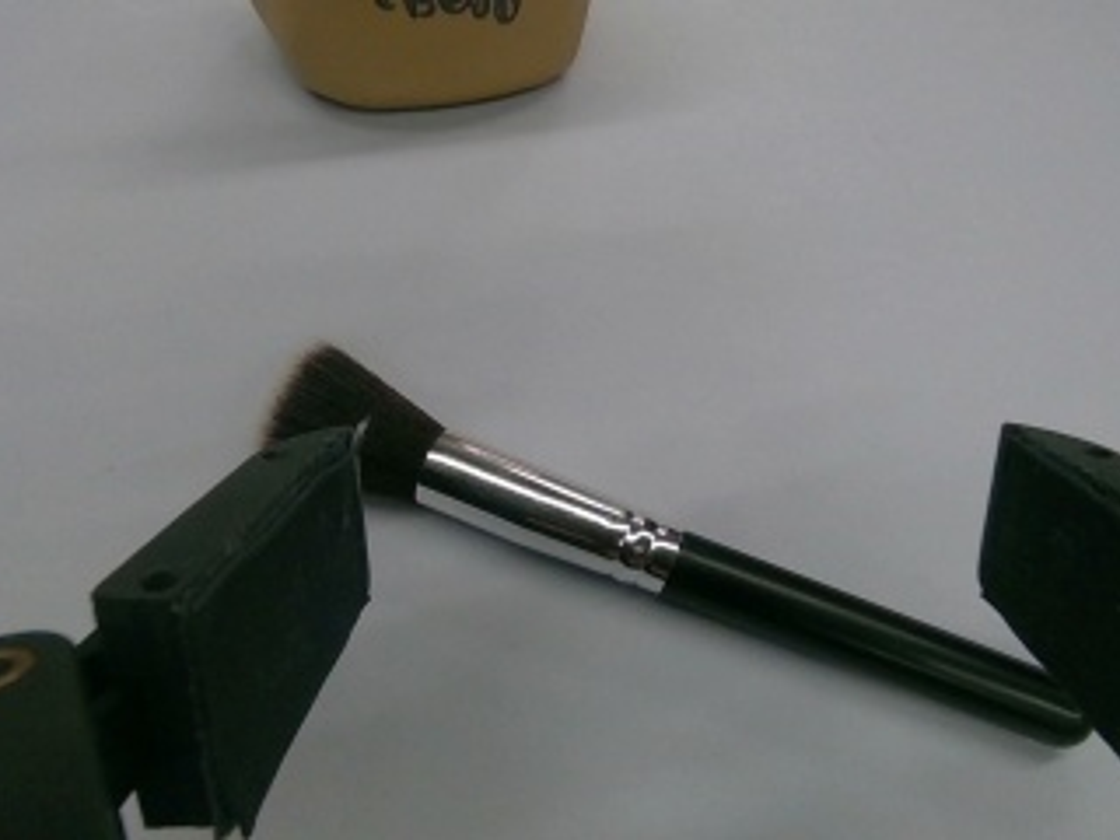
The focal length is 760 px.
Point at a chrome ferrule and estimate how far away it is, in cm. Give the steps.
Pixel: (505, 498)
Opposite edges: (426, 464), (668, 565)
Apparent size = √((668 - 426)² + (565 - 464)²) = 262 px
True size ≈ 4.5 cm
Distance = focal length · true size / apparent size = 760 · 4.5 / 262 = 13.1 cm
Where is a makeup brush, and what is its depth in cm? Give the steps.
Pixel: (428, 467)
Opposite edges: (286, 389), (1063, 745)
Apparent size = √((1063 - 286)² + (745 - 389)²) = 855 px
True size ≈ 14.2 cm
Distance = focal length · true size / apparent size = 760 · 14.2 / 855 = 12.6 cm
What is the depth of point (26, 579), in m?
0.12
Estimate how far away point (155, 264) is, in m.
0.16
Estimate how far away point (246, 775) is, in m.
0.07
